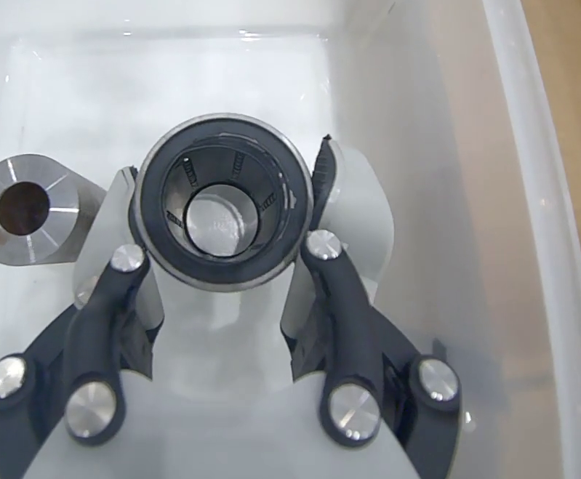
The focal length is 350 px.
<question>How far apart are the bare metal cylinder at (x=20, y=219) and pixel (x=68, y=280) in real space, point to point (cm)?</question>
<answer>About 5.0 cm.</answer>
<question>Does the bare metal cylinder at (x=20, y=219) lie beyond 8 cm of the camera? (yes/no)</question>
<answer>Yes.</answer>
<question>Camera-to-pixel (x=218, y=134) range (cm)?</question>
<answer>About 10.4 cm.</answer>
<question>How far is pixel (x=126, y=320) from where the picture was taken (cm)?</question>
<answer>About 7.7 cm.</answer>
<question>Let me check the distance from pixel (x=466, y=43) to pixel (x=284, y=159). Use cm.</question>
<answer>About 6.1 cm.</answer>
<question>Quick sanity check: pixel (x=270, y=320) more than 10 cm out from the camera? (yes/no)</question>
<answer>Yes.</answer>
